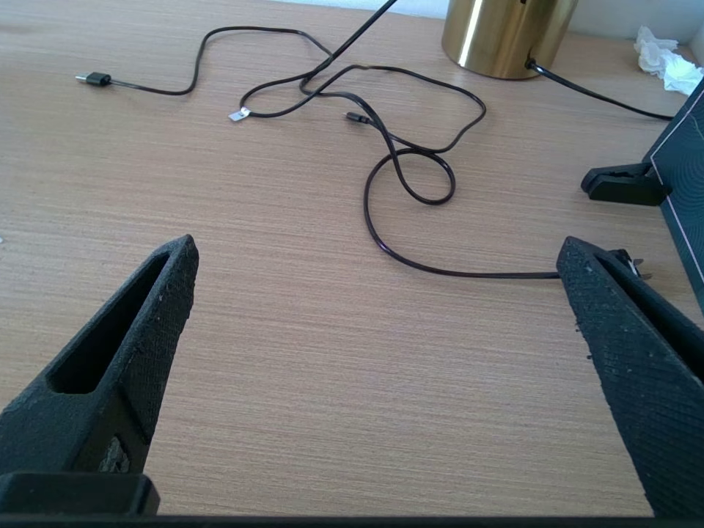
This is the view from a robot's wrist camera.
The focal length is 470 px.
Checking pixel x=298, y=38 against pixel x=347, y=132, the one with less depth is pixel x=347, y=132.
Measured in 3D, the distance from pixel x=641, y=189 to pixel x=347, y=132 is 24.0 cm.
Of pixel x=641, y=189 and pixel x=385, y=88, the camera is farther from pixel x=385, y=88.
The depth of pixel x=108, y=64 is 44.3 cm.
Of the two, pixel x=353, y=212 and pixel x=351, y=67, the one nearest the camera is pixel x=353, y=212.
